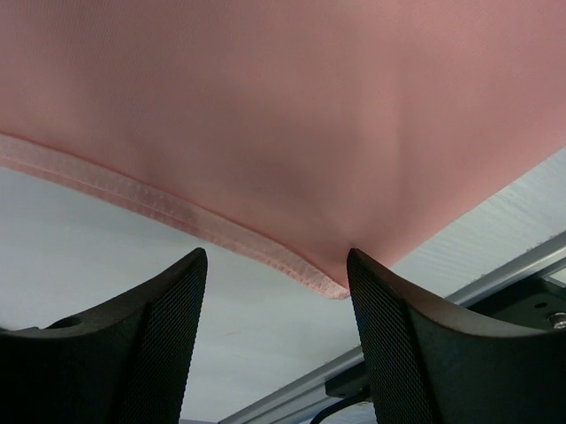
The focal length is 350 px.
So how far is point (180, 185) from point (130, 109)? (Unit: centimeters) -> 3.2 cm
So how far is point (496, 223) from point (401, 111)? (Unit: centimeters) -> 7.9 cm
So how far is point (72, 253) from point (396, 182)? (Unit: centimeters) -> 14.6 cm
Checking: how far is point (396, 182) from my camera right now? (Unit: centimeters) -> 13.0 cm
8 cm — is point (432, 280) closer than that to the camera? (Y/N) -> N
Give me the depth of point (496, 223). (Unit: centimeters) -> 15.1 cm
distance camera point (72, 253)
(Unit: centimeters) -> 16.0 cm
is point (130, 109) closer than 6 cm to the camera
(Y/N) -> N
